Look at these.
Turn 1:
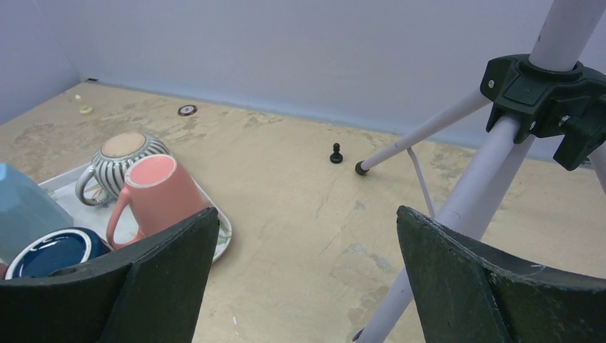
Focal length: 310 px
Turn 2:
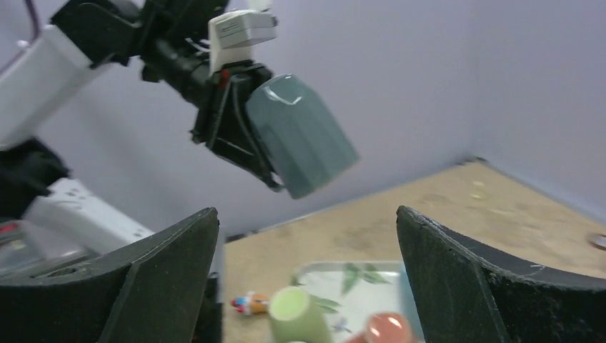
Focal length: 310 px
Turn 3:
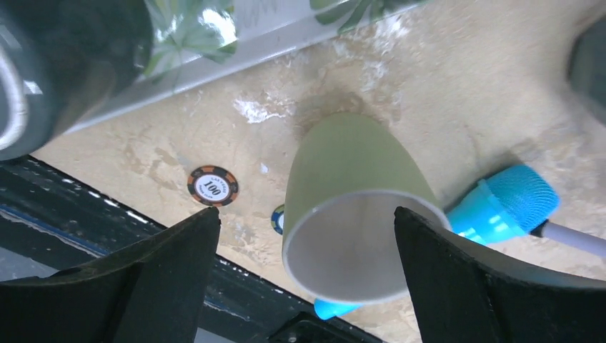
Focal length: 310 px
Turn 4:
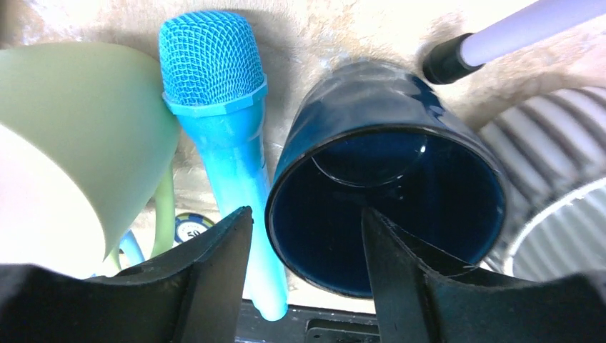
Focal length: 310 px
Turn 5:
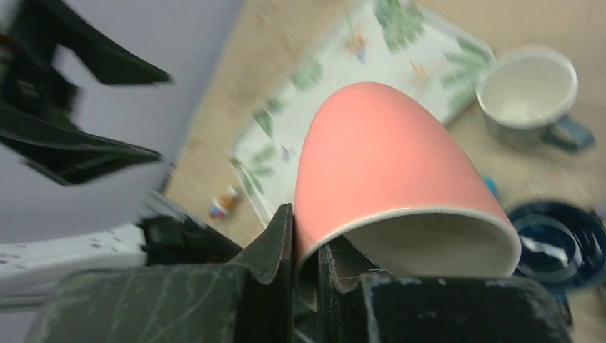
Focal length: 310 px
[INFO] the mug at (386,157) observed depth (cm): 10.5
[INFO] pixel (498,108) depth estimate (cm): 33.0
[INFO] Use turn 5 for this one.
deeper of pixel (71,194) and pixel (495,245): pixel (71,194)
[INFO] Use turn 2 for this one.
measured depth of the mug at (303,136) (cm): 28.7
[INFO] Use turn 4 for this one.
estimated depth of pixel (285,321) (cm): 30.5
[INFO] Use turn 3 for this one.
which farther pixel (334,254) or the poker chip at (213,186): poker chip at (213,186)
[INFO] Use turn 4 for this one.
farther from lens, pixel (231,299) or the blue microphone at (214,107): blue microphone at (214,107)
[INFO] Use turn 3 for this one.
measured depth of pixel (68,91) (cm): 12.2
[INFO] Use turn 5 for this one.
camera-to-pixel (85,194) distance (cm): 70.3
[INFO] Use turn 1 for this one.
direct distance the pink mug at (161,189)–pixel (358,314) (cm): 24.9
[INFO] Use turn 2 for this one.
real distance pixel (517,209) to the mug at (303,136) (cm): 57.4
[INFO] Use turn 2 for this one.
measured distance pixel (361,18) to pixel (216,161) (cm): 46.9
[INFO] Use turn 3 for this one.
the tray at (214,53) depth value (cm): 18.3
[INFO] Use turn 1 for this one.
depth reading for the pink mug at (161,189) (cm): 33.4
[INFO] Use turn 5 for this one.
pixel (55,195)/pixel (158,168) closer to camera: pixel (55,195)
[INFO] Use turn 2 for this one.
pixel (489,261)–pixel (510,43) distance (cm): 77.4
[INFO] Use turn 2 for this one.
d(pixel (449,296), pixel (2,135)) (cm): 48.8
